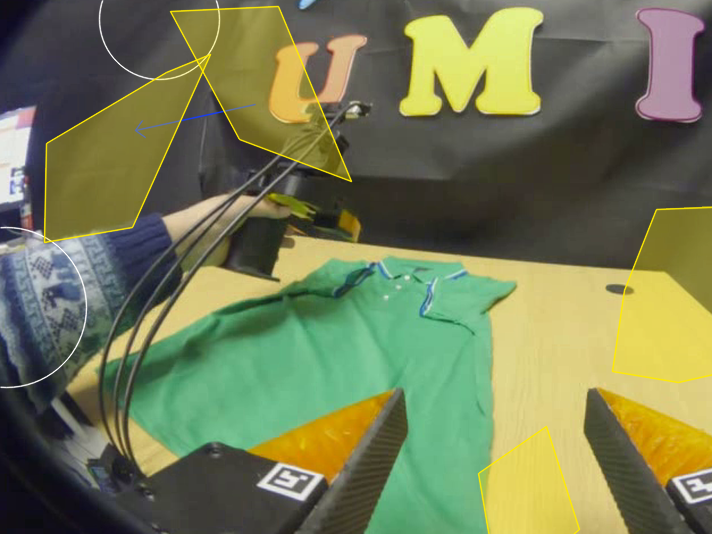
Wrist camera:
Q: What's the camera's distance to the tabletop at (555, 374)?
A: 12.9 inches.
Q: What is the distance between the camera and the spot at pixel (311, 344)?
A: 17.3 inches.
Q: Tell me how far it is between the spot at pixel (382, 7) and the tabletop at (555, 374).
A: 41.1 inches.
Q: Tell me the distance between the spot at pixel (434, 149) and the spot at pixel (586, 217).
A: 15.4 inches.
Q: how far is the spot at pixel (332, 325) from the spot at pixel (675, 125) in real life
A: 30.0 inches.
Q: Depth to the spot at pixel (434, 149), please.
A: 30.8 inches.
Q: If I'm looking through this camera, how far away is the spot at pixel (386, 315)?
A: 20.0 inches.
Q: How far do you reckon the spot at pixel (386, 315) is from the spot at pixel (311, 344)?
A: 4.9 inches.
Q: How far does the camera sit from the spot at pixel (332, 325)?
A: 19.1 inches.
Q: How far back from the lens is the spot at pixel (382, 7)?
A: 30.0 inches.
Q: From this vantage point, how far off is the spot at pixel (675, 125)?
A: 17.8 inches.
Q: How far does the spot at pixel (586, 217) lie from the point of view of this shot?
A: 25.4 inches.
